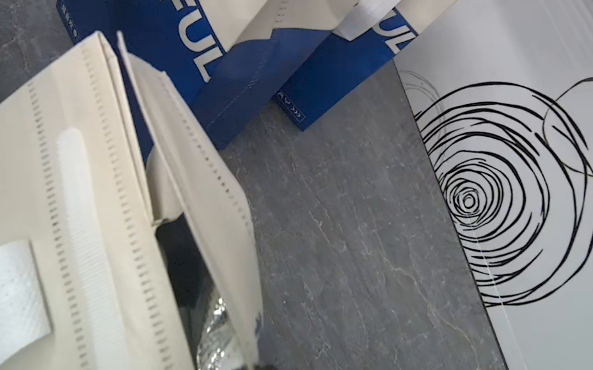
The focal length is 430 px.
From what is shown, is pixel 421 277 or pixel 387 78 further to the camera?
pixel 387 78

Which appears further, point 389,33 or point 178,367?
point 389,33

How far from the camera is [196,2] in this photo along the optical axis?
0.26m

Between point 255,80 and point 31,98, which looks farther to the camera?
point 255,80

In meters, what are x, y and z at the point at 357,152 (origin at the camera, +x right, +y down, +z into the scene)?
(0.082, -0.045, 0.612)

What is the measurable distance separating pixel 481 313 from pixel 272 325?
1.142 ft

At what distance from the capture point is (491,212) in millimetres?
689

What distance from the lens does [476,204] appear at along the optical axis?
2.310ft

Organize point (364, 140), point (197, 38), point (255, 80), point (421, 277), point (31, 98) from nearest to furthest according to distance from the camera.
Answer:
point (31, 98) < point (197, 38) < point (255, 80) < point (421, 277) < point (364, 140)

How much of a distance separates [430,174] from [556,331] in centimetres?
24.8

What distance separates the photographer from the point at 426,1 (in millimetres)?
406

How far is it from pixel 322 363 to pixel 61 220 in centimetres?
37.1

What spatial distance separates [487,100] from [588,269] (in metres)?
0.25

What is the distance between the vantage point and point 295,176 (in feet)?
1.72

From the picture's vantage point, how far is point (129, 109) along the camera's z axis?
0.13 metres

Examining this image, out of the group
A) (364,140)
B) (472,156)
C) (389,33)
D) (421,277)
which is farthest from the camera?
(472,156)

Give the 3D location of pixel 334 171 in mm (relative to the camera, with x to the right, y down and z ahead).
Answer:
(47, -19, 569)

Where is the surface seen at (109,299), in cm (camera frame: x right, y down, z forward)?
(-5.1, 2.8, 11.4)

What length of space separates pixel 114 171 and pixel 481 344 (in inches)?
23.76

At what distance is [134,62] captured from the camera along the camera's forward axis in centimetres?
13.0

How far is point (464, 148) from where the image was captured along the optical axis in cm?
72.0

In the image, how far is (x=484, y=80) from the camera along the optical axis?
2.295ft

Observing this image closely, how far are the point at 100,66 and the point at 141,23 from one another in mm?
199
